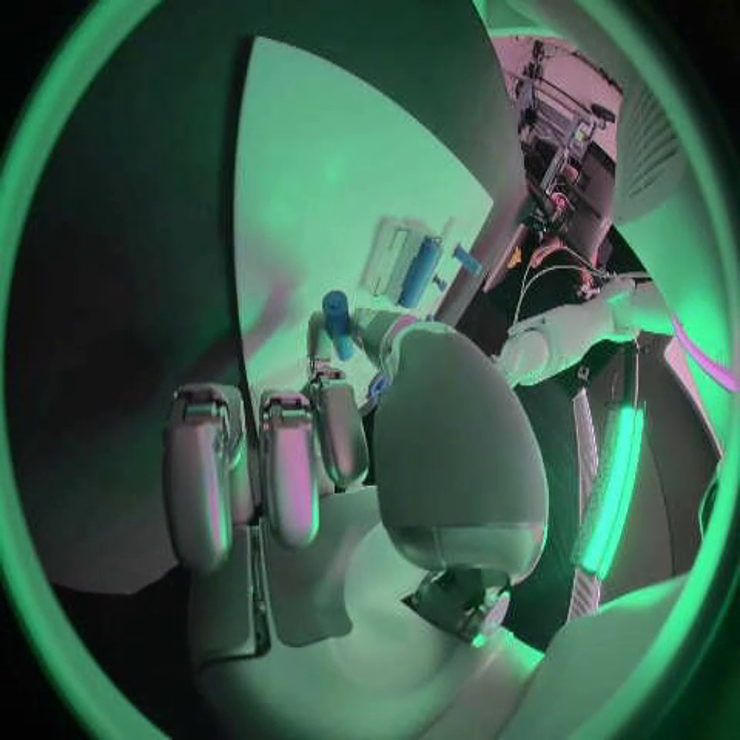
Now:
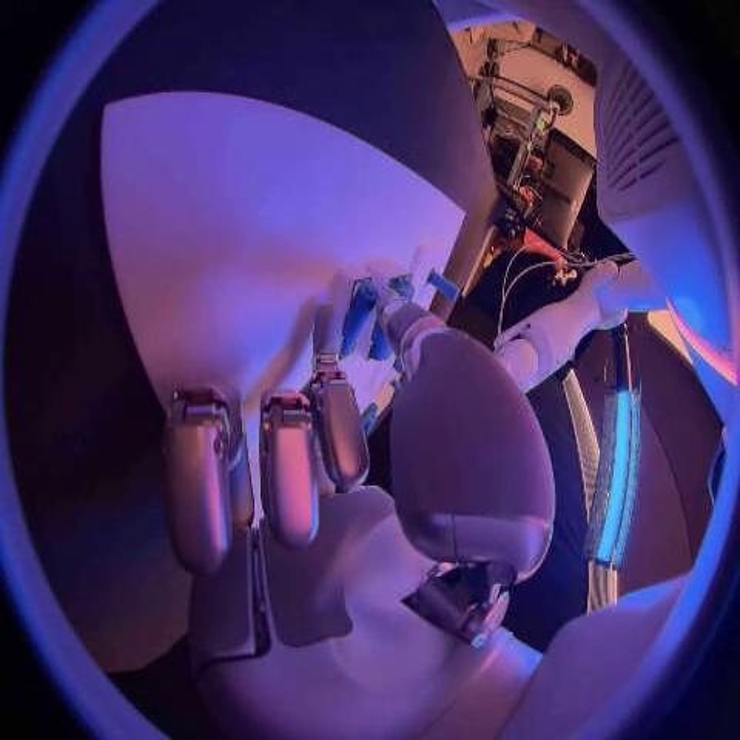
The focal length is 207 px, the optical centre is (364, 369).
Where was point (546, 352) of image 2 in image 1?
[557, 350]
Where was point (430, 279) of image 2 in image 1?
[456, 254]
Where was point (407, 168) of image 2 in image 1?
[447, 149]
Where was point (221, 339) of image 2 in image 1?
[292, 243]
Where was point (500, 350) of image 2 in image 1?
[512, 338]
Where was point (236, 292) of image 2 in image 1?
[312, 208]
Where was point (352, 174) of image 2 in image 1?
[405, 144]
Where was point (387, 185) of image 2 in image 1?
[430, 159]
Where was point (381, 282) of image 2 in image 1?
[417, 238]
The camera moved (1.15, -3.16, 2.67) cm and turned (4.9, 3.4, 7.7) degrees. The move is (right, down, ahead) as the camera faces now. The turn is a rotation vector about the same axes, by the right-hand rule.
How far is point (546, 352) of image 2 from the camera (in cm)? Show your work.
In image 1: (557, 350)
Lens distortion: too large to triangulate
Depth by eye ≈ 33.1 cm
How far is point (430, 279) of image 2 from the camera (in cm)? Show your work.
In image 1: (456, 254)
Lens distortion: too large to triangulate
Depth by eye ≈ 25.1 cm
